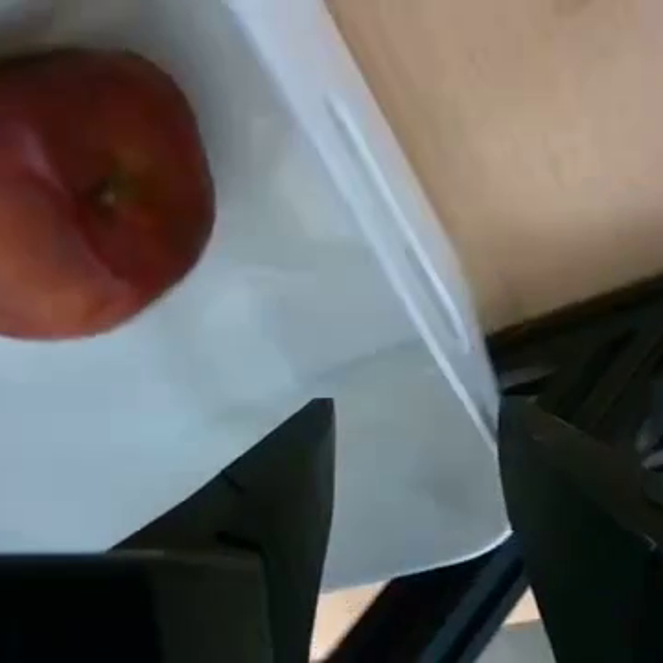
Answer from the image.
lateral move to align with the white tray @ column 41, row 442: 5.7 in to the left
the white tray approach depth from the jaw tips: 4.4 in
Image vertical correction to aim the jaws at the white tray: Down
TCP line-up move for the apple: 3.2 in to the left; 1.4 in up
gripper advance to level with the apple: 1.1 in
